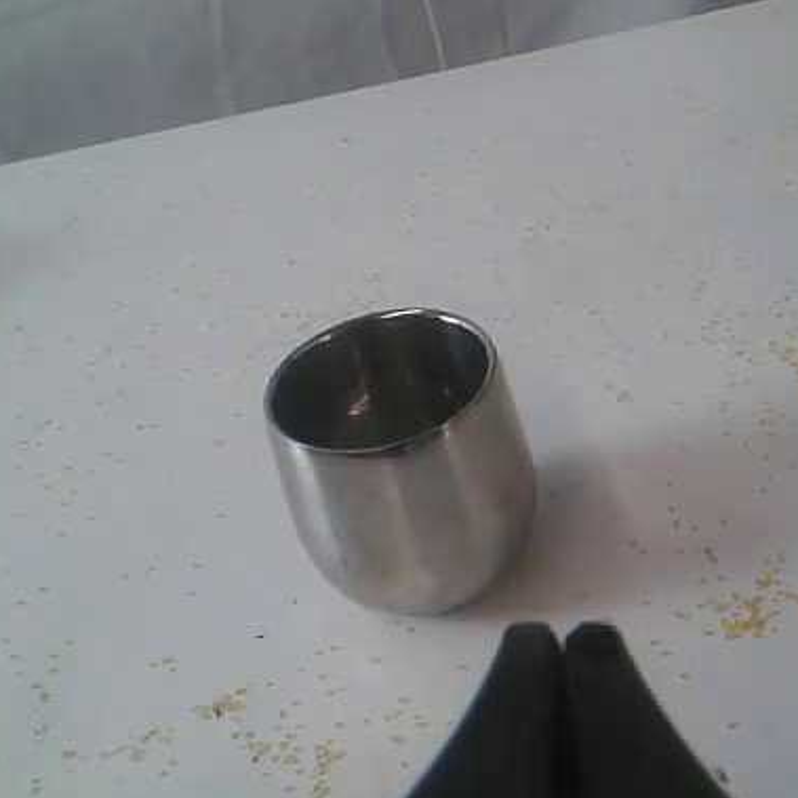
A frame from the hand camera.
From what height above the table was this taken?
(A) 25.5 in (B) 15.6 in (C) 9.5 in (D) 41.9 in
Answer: (C)
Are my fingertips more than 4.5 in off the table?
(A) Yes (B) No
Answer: (A)
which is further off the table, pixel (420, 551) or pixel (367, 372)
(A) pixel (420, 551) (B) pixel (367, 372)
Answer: (B)
